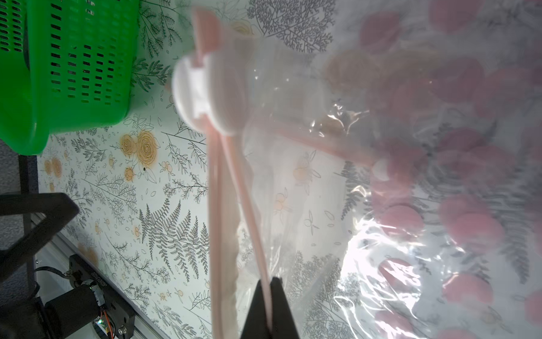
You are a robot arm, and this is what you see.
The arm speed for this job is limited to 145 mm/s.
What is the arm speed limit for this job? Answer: 145 mm/s
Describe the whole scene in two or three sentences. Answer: A clear plastic bag with pink dots and a pink edge strip lies over a pale surface printed with ferns and flowers. A blurry white piece sits on the strip, and the dark tips of a gripper reach in from the bottom. A green plastic basket with slots is at the upper left, and dark equipment with wires is at the lower left.
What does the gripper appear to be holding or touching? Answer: The pink edge strip of a clear bag
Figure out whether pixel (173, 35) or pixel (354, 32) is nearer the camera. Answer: pixel (354, 32)
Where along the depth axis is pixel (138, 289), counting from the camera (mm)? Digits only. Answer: 312
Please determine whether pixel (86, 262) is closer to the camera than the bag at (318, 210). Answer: no
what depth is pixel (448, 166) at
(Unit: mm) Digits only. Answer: 139
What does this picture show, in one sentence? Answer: It shows a gripper at a clear, pink-dotted plastic bag on a plant-patterned surface, with a green basket nearby.
